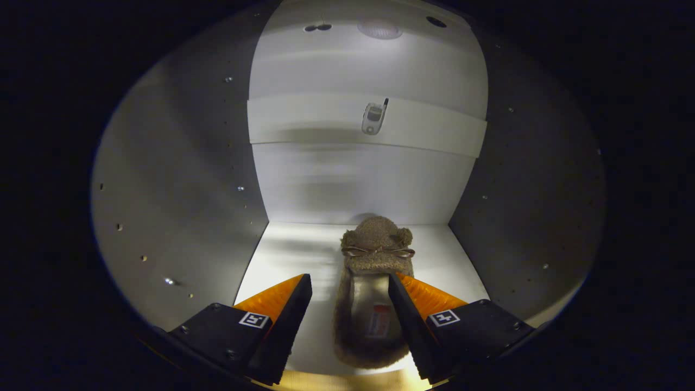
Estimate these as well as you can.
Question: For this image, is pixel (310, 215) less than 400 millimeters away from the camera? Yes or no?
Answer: yes

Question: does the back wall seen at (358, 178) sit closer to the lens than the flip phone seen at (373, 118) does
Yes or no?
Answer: no

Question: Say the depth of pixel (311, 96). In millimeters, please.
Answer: around 177 millimeters

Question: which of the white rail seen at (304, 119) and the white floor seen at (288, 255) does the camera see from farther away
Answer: the white floor

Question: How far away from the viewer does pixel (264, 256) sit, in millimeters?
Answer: around 239 millimeters

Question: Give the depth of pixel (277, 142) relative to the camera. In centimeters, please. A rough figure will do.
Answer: around 21 centimeters

